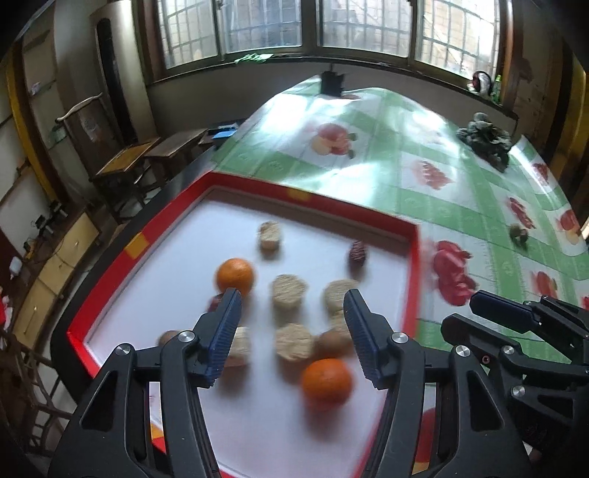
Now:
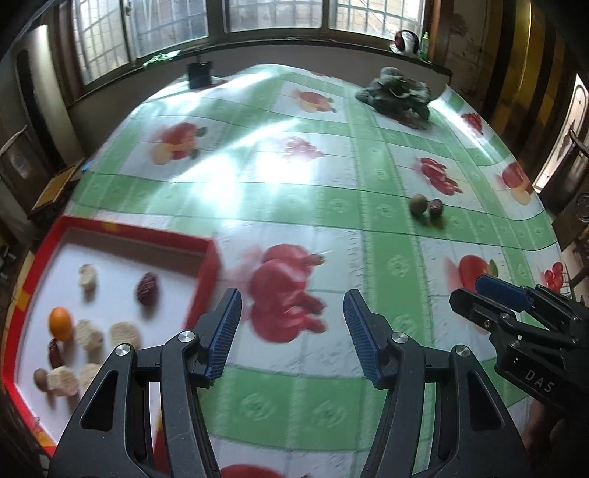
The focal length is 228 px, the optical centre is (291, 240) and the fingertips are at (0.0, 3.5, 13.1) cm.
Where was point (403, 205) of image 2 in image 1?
[505, 229]
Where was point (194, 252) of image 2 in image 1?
[392, 233]
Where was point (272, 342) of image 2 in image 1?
[453, 305]
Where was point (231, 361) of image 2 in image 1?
[429, 318]
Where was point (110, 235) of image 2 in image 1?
[288, 203]
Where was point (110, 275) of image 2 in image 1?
[296, 239]
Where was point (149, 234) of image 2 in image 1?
[349, 210]
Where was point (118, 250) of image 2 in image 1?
[300, 219]
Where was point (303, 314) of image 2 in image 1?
[467, 288]
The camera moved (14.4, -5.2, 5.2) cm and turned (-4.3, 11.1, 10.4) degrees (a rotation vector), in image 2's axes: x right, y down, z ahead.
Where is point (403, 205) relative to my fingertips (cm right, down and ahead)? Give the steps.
Match in image 1: (505, 229)
Lens distortion: too large to triangulate
Depth ≈ 24.2 cm
Right of the camera ≈ 13.1 cm
Down from the camera ≈ -4.2 cm
From the fingertips = (right, down, depth) − fingertips = (13.1, -4.2, 24.2) − (0.0, 3.5, 13.1) = (13.1, -7.7, 11.1) cm
Is that point where the fingertips would close? no
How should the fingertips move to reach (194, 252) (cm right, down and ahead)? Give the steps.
Match in image 1: (392, 233)
Lens distortion: too large to triangulate
Depth ≈ 19.3 cm
Right of the camera ≈ -8.8 cm
Down from the camera ≈ 1.1 cm
From the fingertips = (right, down, depth) − fingertips = (-8.8, 1.1, 19.3) − (0.0, 3.5, 13.1) = (-8.8, -2.4, 6.2) cm
Is that point where the fingertips would close? no
